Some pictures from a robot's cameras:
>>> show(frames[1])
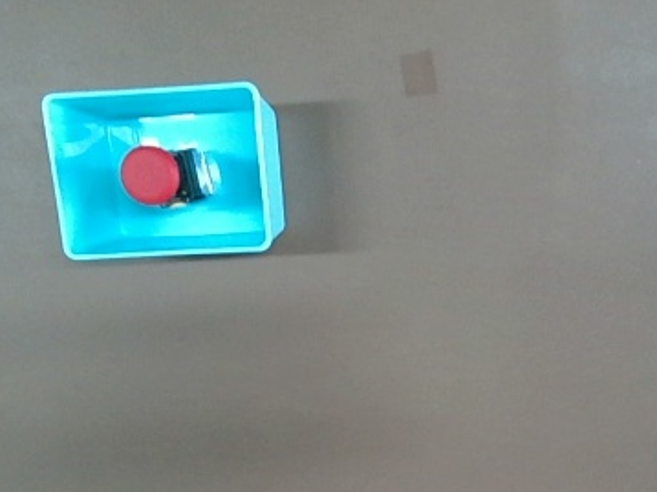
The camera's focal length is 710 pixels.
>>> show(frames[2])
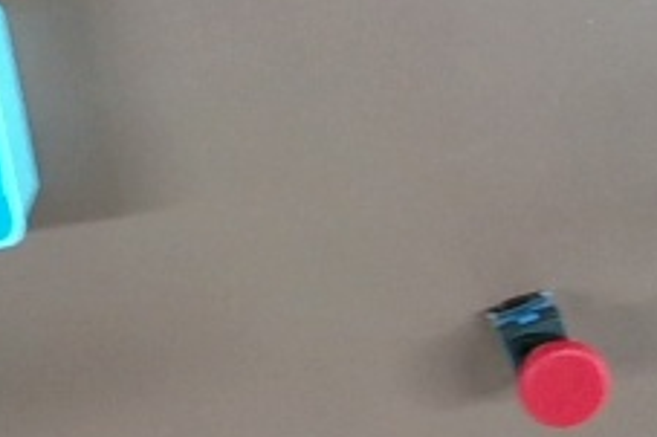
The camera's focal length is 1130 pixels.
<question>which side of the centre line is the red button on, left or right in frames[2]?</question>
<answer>Right</answer>
